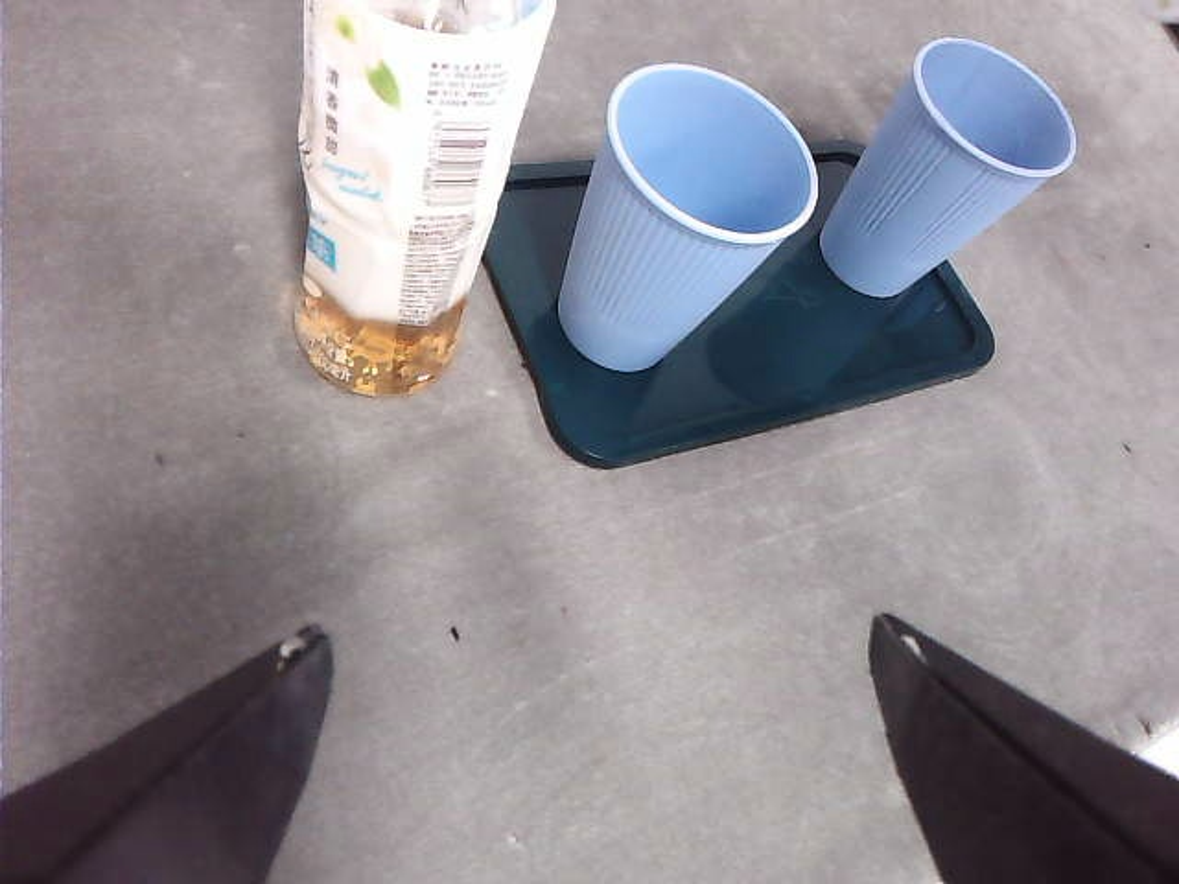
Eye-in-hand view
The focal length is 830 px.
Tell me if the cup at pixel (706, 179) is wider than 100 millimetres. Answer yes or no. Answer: No.
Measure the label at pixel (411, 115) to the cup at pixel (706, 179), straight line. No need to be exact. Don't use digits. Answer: One hundred sixty-three millimetres.
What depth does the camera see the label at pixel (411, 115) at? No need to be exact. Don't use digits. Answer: Two hundred twenty-four millimetres.
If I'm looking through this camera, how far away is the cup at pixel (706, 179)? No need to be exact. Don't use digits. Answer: Three hundred fifty-four millimetres.
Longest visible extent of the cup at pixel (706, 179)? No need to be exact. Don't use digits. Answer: One hundred twenty-one millimetres.
